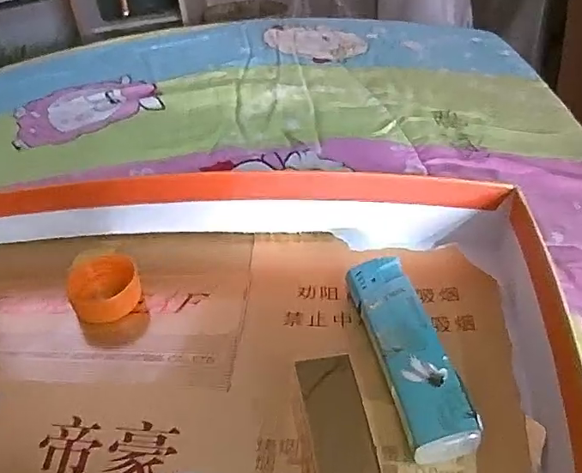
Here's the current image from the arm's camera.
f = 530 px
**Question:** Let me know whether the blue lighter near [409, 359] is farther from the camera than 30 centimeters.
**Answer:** no

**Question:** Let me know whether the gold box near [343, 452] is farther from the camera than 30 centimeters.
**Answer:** no

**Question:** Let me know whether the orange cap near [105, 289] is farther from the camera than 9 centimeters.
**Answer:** yes

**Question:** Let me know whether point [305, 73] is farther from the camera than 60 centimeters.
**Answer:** no

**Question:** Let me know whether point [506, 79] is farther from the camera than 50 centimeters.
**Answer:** no

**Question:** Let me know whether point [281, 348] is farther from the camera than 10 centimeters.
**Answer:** yes

